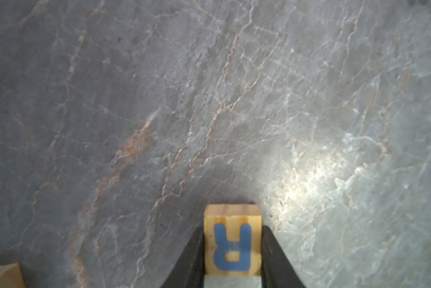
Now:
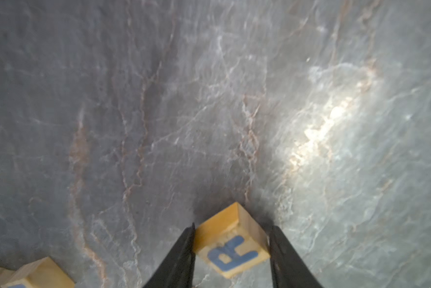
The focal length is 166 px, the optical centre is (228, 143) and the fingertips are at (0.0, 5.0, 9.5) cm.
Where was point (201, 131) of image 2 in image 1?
[253, 158]
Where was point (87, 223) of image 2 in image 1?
[97, 226]
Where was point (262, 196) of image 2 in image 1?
[290, 231]
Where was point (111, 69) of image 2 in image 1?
[198, 90]
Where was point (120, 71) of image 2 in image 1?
[204, 93]
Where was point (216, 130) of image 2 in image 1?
[266, 160]
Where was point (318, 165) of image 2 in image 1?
[341, 211]
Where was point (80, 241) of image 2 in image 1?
[74, 249]
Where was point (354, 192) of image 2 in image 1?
[365, 242]
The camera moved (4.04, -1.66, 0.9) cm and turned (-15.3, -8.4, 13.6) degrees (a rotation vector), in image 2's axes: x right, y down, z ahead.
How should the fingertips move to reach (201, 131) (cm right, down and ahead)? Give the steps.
In image 1: (253, 158)
Lens distortion: small
Without the rotation = (253, 158) rotated by (15.3, 8.4, -13.6) degrees = (277, 104)
Shift in x = 277 − 201 = 76 px
Pixels from centre = 277 − 228 = 49 px
Depth = (focal length × move right − pixels from centre × move ahead) ÷ shift = (166 × 4.04 − 49 × 0.9) ÷ 76 = (670.64 − 44.1) ÷ 76 = 626.54 ÷ 76 = 8.2 cm
Right of the camera = (x − centre x) × depth ÷ focal length = (201 − 228) × 8.2 ÷ 166 = -1.3 cm
Down from the camera = (y − centre y) × depth ÷ focal length = (131 − 143) × 8.2 ÷ 166 = -0.6 cm
Offset = (right, down, depth) − fingertips = (-1.3, -0.6, 8.2) − (0.0, 5.0, 9.5) = (-1.3, -5.6, -1.3) cm
Would the fingertips close on that exact spot? no
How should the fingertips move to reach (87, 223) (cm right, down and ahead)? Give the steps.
In image 1: (97, 226)
Lens distortion: small
Without the rotation = (97, 226) rotated by (15.3, 8.4, -13.6) degrees = (157, 192)
Shift in x = 157 − 87 = 70 px
Pixels from centre = 157 − 228 = -71 px
Depth = (focal length × move right − pixels from centre × move ahead) ÷ shift = (166 × 4.04 − (-71) × 0.9) ÷ 70 = (670.64 − (-63.9)) ÷ 70 = 734.54 ÷ 70 = 10.5 cm
Right of the camera ≈ -9.0 cm
Down from the camera ≈ 4.8 cm
Offset = (right, down, depth) − fingertips = (-9.0, 4.8, 10.5) − (0.0, 5.0, 9.5) = (-9.0, -0.2, 1.0) cm
Would the fingertips close on that exact spot? no
